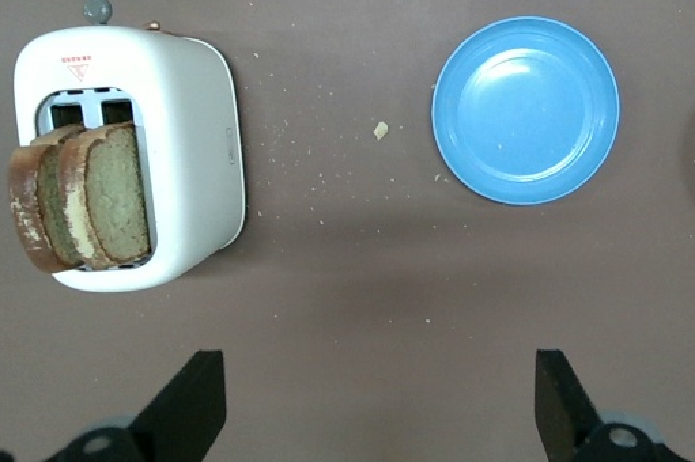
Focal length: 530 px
Prompt: If the hand sits mid-frame, which side of it, left or right, has less room to spare because of the toaster?
Response: left

Prompt: From the camera's view, which side of the gripper is the toaster not on, right or left?
Response: right

